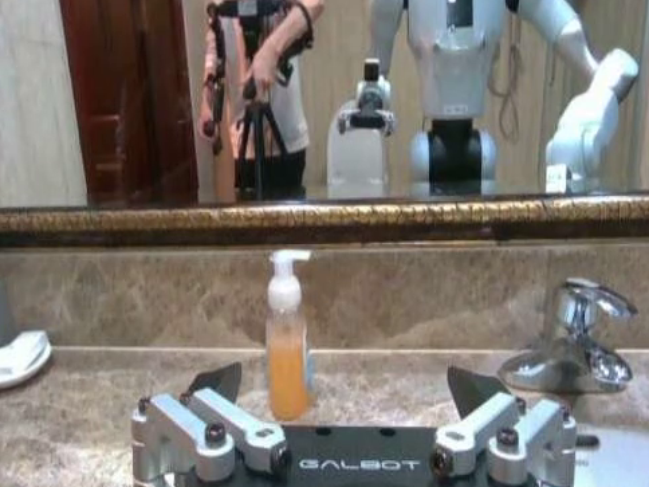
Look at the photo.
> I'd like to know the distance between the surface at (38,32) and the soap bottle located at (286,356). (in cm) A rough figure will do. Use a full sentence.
The vector from the surface at (38,32) to the soap bottle located at (286,356) has a length of 98 centimetres.
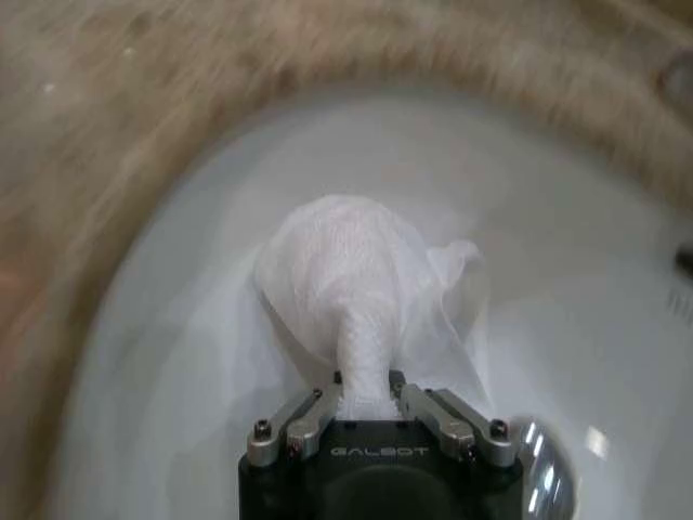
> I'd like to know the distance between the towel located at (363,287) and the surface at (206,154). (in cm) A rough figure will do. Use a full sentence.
The vector from the towel located at (363,287) to the surface at (206,154) has a length of 10 centimetres.
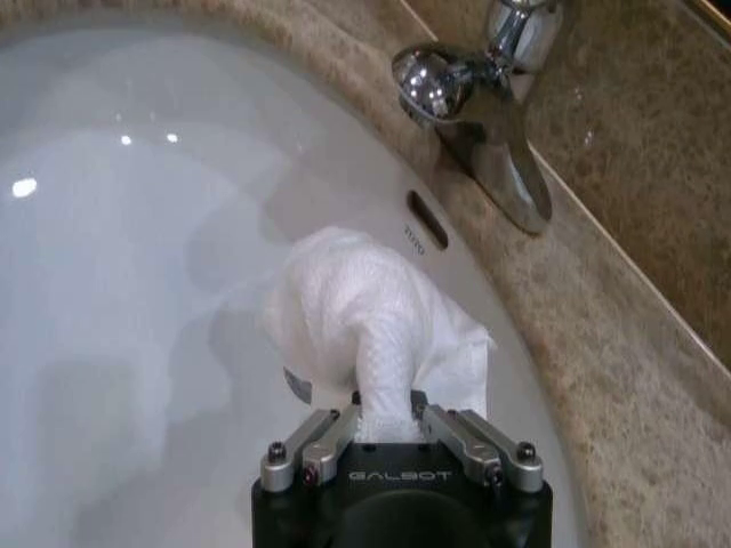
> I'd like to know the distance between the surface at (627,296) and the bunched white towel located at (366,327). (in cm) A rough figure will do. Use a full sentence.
The vector from the surface at (627,296) to the bunched white towel located at (366,327) has a length of 20 centimetres.
